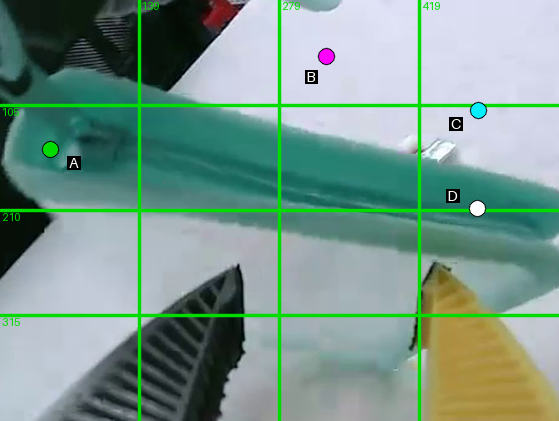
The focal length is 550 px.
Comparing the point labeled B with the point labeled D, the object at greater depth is the point labeled B.
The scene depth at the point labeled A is 11.7 centimetres.
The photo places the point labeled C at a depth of 37.0 centimetres.
